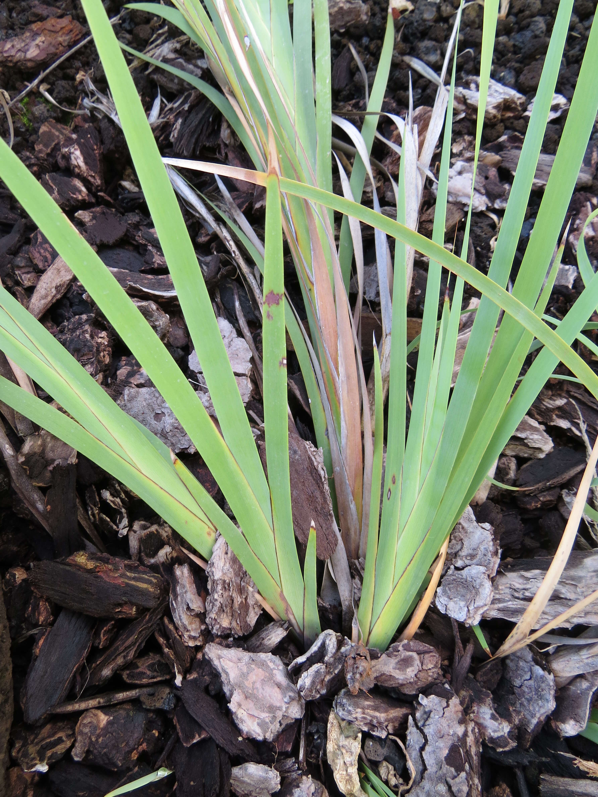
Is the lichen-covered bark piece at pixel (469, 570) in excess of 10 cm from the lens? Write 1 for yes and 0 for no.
1
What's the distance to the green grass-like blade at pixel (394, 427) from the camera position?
It's about 23.7 cm away.
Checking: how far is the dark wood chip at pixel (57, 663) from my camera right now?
The camera is 26.7 cm from the dark wood chip at pixel (57, 663).
